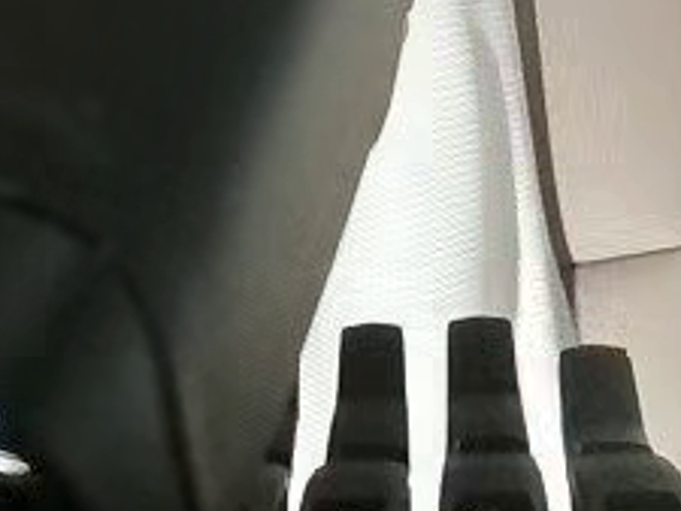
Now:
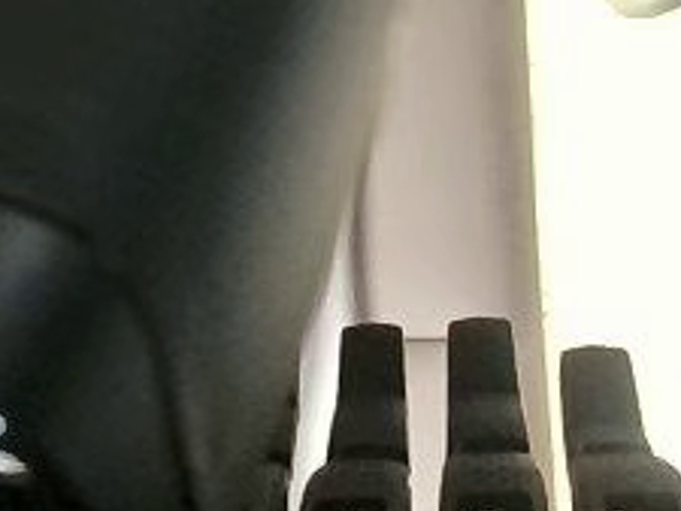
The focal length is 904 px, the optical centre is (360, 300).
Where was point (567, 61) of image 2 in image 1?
out of view
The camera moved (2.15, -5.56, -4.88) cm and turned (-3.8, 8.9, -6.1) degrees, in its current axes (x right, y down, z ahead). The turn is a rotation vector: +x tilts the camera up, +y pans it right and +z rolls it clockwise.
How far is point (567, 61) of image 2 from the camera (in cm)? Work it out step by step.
In image 1: out of view, so can't triangulate
Depth by eye ≈ 59.7 cm
